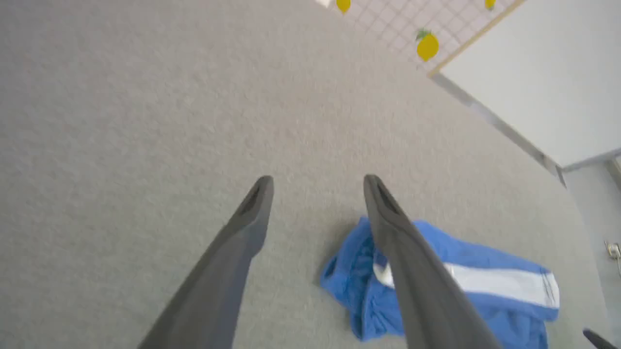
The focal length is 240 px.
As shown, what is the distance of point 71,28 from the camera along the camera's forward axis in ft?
0.569

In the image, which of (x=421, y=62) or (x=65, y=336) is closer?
(x=65, y=336)

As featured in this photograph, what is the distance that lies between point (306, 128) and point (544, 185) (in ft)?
1.639

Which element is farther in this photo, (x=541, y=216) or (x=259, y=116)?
(x=541, y=216)

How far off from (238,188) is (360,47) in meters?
0.242

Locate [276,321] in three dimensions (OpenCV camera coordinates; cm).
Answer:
(-2.5, 11.9, 17.7)

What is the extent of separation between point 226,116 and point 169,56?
0.229 ft

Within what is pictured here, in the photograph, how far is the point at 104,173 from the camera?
15.4 centimetres

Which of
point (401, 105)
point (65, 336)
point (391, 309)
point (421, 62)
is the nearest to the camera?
point (65, 336)

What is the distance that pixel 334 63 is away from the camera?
27.3 cm

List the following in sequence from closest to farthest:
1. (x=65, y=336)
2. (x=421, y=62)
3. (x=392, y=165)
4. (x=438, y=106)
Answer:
(x=65, y=336) < (x=392, y=165) < (x=438, y=106) < (x=421, y=62)

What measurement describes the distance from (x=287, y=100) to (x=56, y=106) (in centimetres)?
17.1

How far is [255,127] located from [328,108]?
0.081 meters

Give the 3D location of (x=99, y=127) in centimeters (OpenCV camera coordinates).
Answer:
(-14.6, -2.6, 16.1)

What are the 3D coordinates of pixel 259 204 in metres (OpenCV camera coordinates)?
(-0.019, 0.015, 0.092)

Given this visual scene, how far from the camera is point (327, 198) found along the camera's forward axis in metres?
0.215

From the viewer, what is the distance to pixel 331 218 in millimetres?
211

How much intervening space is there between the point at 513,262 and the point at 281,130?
12.39 inches

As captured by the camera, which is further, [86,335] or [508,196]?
[508,196]

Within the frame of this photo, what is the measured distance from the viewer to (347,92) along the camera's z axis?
26.5 cm

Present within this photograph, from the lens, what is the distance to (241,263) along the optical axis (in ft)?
0.245

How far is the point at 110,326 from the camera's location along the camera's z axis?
13.9 centimetres

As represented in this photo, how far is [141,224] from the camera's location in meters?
0.156
